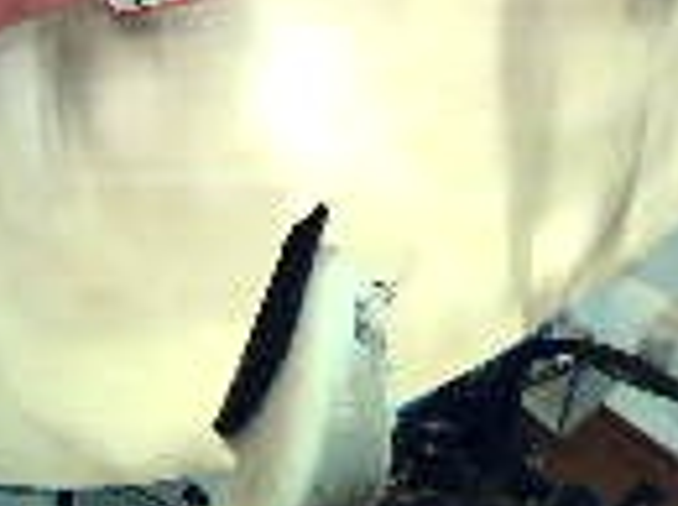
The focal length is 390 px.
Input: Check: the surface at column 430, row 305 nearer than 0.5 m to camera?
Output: yes
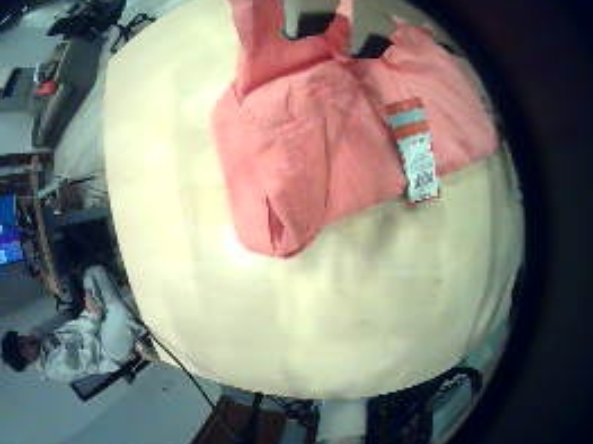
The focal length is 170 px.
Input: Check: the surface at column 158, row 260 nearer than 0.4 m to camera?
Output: yes
